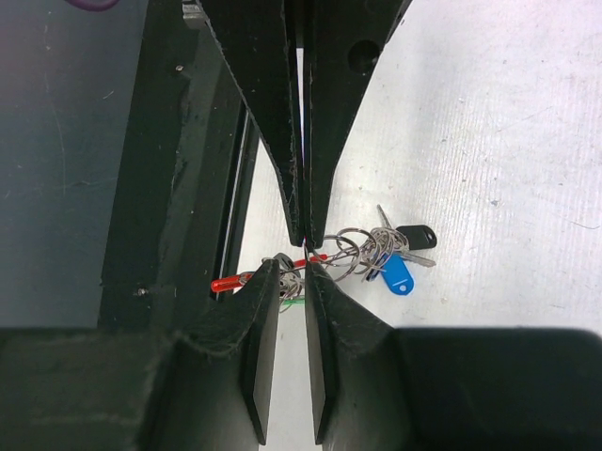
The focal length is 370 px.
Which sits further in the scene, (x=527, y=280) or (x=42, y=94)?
(x=42, y=94)

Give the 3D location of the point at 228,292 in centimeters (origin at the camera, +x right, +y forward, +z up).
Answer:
(-7.1, 36.9, -6.8)

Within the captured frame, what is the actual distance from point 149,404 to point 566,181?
1.178 feet

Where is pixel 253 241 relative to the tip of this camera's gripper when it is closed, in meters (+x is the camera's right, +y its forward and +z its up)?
(-0.042, 0.214, 0.002)

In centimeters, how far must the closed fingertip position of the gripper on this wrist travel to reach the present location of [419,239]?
19.8

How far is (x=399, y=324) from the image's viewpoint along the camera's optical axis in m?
0.33

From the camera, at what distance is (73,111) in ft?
1.41

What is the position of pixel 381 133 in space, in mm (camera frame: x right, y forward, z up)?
(76, 340, 83)

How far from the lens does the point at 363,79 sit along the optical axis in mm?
96

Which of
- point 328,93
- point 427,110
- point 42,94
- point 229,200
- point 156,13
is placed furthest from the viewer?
point 42,94

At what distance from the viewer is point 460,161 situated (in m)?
0.32

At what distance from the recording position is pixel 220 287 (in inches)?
8.01

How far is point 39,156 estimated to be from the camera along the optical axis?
1.439ft

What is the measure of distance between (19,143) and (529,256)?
22.27 inches

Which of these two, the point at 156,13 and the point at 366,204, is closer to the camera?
the point at 366,204

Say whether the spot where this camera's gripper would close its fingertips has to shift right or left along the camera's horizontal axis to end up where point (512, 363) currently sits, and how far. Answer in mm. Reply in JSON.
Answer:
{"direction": "right", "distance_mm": 21}

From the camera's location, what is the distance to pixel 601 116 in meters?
0.30

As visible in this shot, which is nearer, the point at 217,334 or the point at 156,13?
the point at 217,334

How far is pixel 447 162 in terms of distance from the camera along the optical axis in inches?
12.76

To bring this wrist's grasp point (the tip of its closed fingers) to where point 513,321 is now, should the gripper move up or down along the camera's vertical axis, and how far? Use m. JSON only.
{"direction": "down", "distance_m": 0.062}

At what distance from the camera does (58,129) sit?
0.43 m

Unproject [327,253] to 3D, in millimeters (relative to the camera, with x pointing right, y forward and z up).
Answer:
(27, 344, -27)

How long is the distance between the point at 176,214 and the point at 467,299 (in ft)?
0.95

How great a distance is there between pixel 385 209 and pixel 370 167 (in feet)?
0.13

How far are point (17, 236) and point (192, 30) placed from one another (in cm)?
31.8

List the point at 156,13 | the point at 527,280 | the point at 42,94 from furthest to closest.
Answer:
1. the point at 42,94
2. the point at 156,13
3. the point at 527,280

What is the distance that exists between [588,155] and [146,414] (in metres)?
0.37
